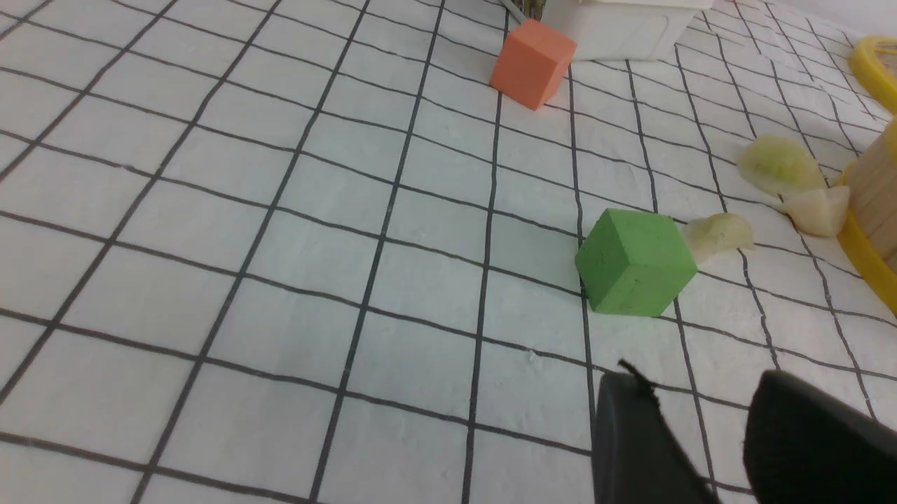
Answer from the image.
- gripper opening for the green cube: 6 cm
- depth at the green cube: 27 cm
